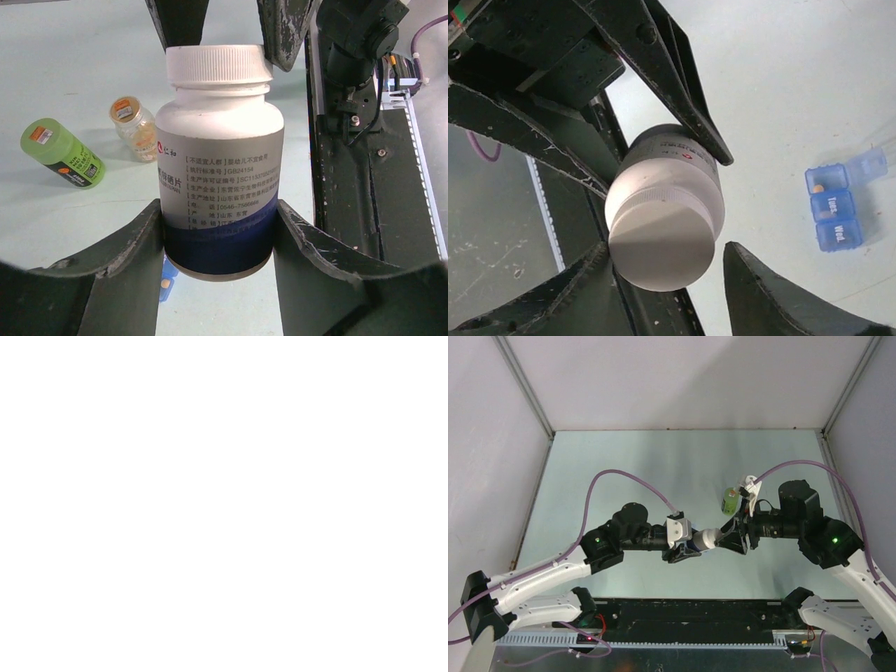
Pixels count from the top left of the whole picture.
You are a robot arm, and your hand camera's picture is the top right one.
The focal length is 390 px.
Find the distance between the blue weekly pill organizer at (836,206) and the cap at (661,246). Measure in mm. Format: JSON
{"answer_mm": 290}

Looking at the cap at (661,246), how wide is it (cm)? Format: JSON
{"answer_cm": 3.7}

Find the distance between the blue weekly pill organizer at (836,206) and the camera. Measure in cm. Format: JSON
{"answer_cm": 37.7}

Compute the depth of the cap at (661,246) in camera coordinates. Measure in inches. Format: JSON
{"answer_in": 5.5}

